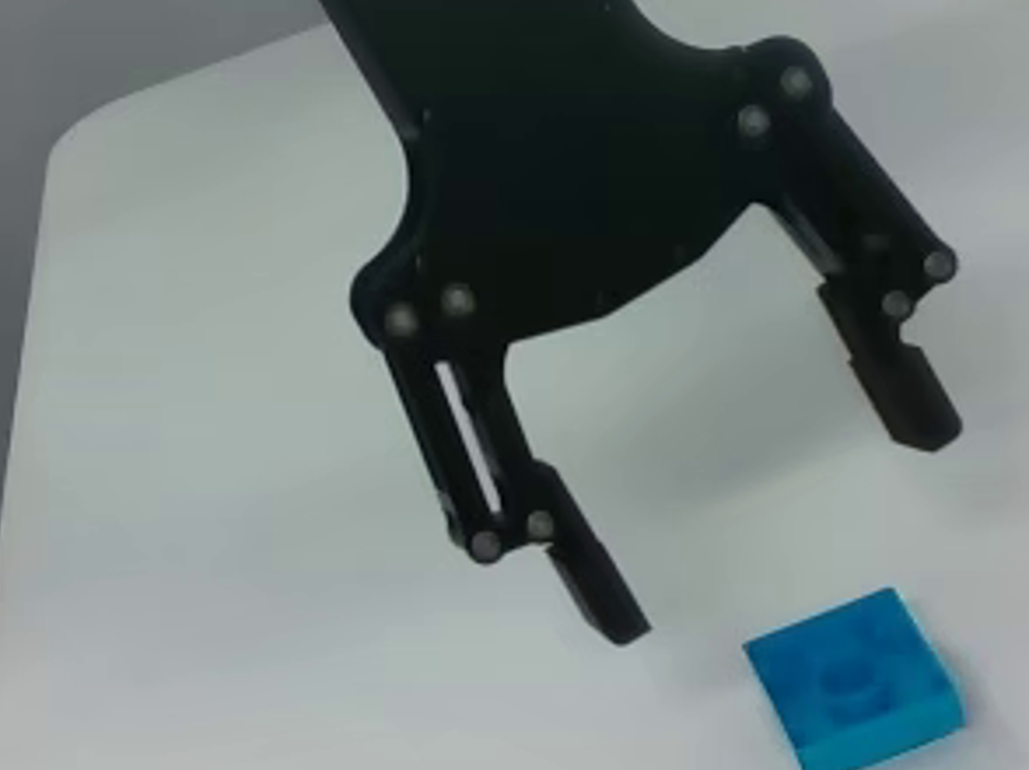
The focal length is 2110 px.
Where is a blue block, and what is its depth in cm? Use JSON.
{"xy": [852, 694], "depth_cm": 39.0}
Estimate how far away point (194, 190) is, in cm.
66.5
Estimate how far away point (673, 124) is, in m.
0.346
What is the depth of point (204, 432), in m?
0.556
